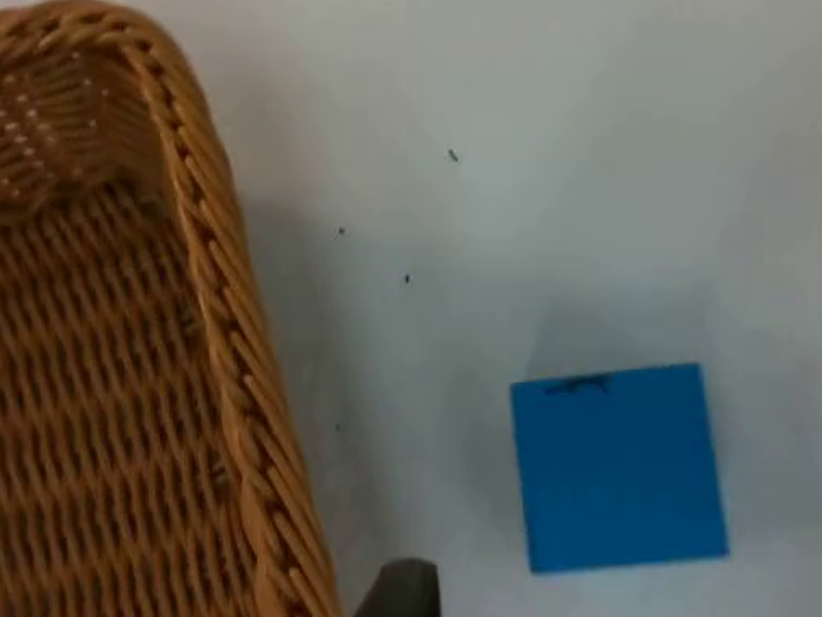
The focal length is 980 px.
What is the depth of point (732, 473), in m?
0.298
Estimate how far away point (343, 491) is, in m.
0.306
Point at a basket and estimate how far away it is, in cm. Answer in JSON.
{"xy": [151, 569], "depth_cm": 29.8}
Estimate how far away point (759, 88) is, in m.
0.321
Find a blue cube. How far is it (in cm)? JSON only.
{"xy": [615, 447], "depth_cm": 25.2}
